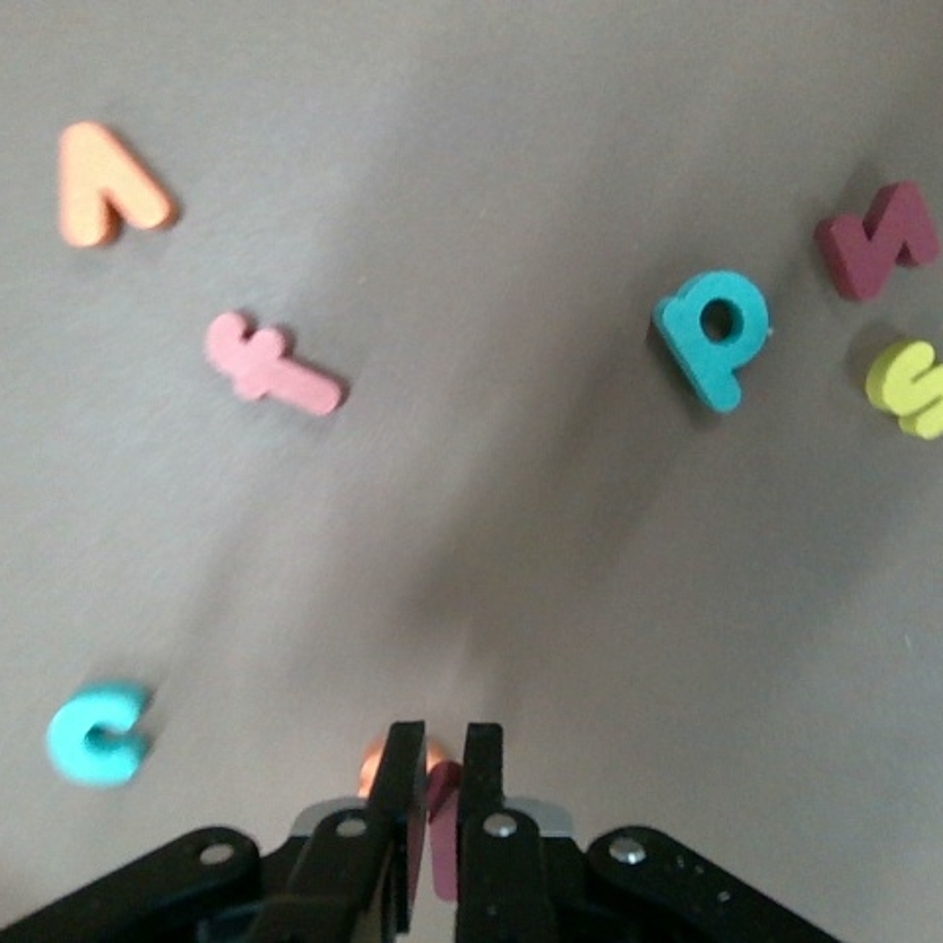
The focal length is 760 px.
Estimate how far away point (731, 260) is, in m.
0.189
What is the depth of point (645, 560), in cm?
20.4
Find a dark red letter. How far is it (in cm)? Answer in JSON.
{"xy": [879, 238], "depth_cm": 18.5}
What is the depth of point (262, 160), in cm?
17.3
